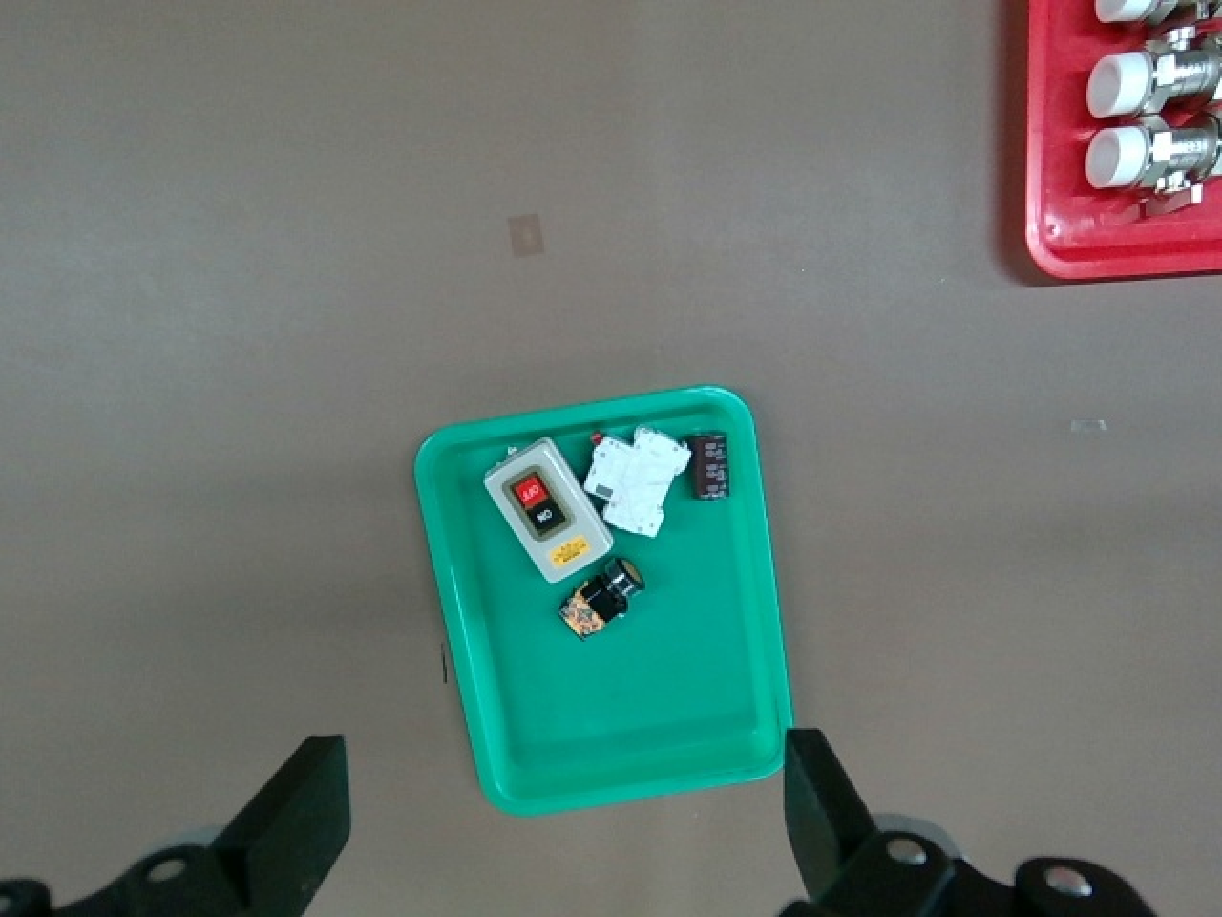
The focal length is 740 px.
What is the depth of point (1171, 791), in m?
0.658
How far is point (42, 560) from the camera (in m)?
0.609
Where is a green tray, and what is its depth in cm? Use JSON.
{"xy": [669, 702], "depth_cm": 63.3}
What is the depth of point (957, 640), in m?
0.631
